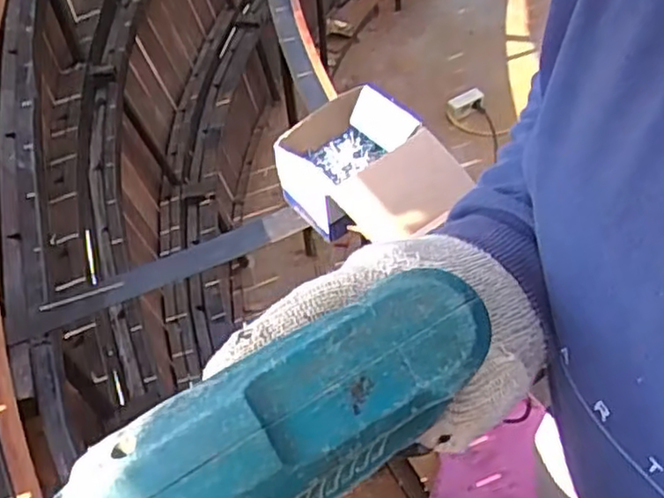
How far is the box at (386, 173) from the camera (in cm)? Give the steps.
Opposite edges: (311, 112), (422, 234)
True size ≈ 15.8 cm
Size in the image = √((422 − 311)² + (234 − 112)²) = 165 px
Focal length ≈ 690 px
Distance = focal length × true size ÷ size in the image = 690 × 15.8 ÷ 165 = 66.1 cm
